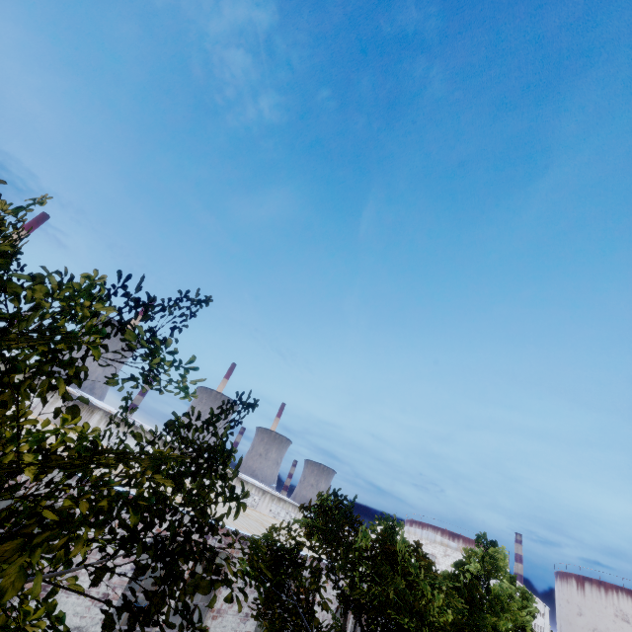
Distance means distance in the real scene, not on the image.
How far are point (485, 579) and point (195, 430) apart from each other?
1047 inches

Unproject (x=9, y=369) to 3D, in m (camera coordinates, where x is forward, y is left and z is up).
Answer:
(2.82, 2.73, -0.48)

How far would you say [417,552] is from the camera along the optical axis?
960 centimetres

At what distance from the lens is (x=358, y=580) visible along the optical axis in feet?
30.8

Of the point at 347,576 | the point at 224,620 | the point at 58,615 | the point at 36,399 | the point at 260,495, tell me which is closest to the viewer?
the point at 58,615

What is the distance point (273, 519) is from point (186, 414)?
1876cm

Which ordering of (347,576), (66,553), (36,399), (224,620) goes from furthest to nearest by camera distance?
(36,399) > (224,620) > (347,576) > (66,553)

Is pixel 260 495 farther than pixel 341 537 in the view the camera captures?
Yes

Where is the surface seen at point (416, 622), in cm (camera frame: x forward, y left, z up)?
(841, -267, -816)

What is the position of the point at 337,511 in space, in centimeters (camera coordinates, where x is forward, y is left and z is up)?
(1127, -76, -696)

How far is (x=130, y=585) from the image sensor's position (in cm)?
1783

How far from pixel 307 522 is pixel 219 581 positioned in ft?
28.0

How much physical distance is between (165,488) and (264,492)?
4112cm

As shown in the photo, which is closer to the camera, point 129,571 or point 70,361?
point 70,361

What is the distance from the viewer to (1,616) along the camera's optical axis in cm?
286

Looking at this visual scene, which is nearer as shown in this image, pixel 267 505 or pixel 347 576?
pixel 347 576

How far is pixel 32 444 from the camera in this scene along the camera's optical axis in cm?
235

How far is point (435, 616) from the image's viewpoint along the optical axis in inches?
367

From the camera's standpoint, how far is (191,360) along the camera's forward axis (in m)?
4.74

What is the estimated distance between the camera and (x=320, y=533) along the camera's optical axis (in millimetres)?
10914

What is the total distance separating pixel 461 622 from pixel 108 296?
60.3 ft

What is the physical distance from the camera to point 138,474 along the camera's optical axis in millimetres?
2967

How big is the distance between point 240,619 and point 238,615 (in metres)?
0.21
